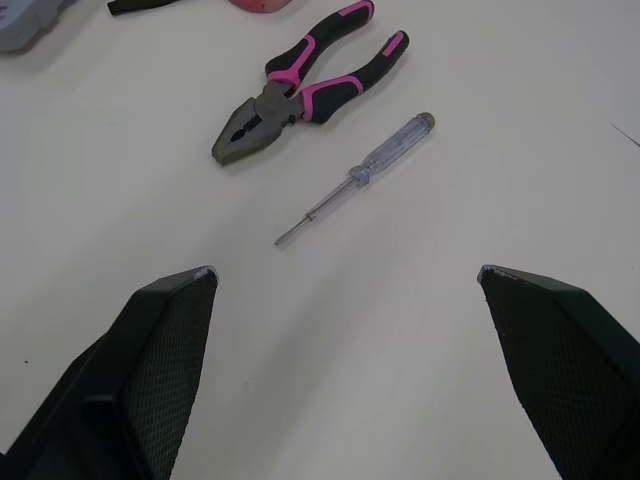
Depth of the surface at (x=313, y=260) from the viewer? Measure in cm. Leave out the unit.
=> 21.7
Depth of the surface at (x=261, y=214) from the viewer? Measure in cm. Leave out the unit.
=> 21.7
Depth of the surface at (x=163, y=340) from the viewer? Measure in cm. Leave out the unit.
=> 6.8
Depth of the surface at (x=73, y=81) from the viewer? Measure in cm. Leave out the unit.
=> 21.4
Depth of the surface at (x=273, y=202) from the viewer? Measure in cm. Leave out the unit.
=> 22.1
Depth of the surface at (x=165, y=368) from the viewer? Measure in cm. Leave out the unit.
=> 6.9
